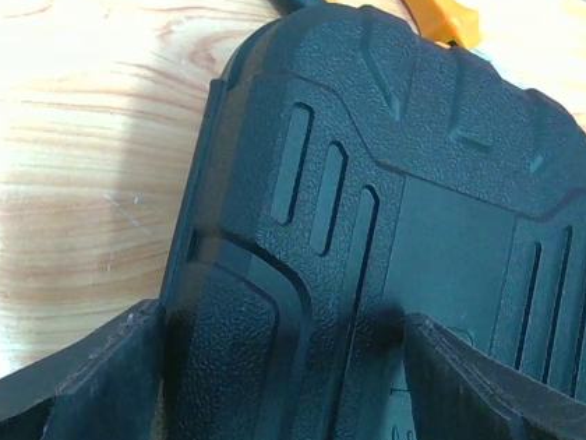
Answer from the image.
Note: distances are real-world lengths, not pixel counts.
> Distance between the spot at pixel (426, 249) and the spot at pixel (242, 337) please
Approx. 0.057 meters.
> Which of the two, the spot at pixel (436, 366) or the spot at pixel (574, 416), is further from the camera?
The spot at pixel (436, 366).
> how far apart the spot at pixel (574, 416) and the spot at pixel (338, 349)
Approx. 0.065 meters.
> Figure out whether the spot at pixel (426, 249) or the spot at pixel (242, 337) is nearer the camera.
The spot at pixel (242, 337).
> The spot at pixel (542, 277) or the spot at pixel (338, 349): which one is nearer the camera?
The spot at pixel (338, 349).
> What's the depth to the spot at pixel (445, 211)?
Approx. 0.152 meters.
